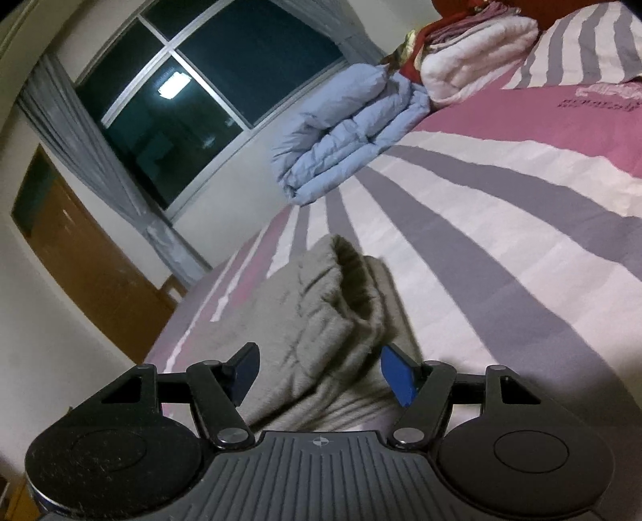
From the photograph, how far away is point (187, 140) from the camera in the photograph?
160.3 centimetres

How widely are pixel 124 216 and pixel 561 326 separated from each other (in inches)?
81.30

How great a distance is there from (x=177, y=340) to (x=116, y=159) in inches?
57.20

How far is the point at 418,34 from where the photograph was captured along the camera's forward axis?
613 millimetres

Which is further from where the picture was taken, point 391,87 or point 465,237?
point 391,87

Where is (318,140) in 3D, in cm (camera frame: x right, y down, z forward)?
(-0.8, -41.4, 83.0)

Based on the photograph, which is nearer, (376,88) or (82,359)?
(376,88)

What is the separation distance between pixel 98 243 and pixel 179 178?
78.6 centimetres

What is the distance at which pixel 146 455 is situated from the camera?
44 mm

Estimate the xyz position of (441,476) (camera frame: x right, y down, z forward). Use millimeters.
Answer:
(23, 38, 44)

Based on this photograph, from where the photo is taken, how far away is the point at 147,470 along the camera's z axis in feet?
0.131

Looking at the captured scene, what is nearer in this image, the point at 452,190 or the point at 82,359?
the point at 452,190

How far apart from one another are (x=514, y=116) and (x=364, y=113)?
490 mm

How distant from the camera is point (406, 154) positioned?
0.587m

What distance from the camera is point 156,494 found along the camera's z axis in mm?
35

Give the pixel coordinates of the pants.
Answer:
(321, 321)

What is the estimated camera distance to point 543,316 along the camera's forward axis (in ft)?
0.467

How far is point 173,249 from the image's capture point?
5.597ft
